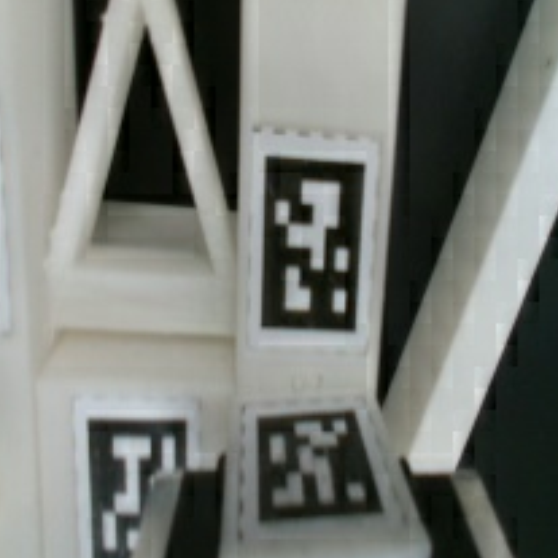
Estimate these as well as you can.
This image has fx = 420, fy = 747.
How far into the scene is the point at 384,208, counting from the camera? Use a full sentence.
In this image, the depth of the point at 384,208 is roughly 0.122 meters.
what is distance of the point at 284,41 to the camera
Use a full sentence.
The point at 284,41 has a depth from the camera of 0.115 meters.
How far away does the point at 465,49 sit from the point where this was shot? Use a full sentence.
The range from the camera to the point at 465,49 is 0.180 meters.
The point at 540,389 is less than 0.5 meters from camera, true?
Yes.
